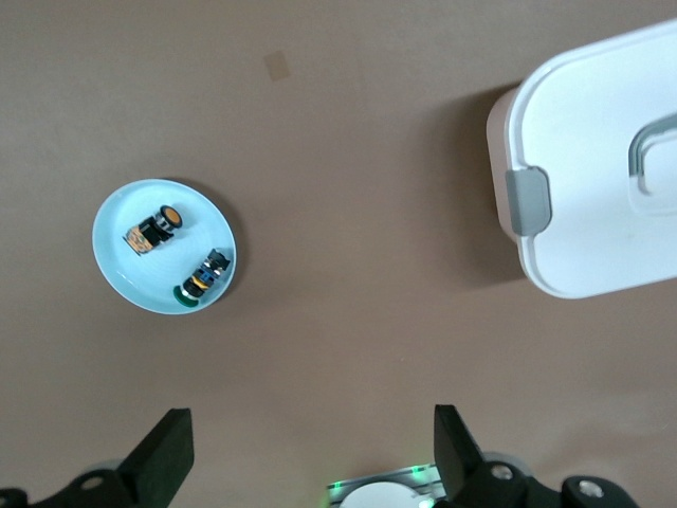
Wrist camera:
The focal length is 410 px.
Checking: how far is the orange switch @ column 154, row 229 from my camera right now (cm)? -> 51.2 cm
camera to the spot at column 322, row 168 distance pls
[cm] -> 52.0 cm
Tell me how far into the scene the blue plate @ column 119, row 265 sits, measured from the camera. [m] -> 0.559 m
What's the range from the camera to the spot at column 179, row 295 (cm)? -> 54.1 cm
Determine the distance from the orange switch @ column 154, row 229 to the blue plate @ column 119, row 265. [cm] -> 9.7 cm
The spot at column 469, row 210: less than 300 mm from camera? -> Nope
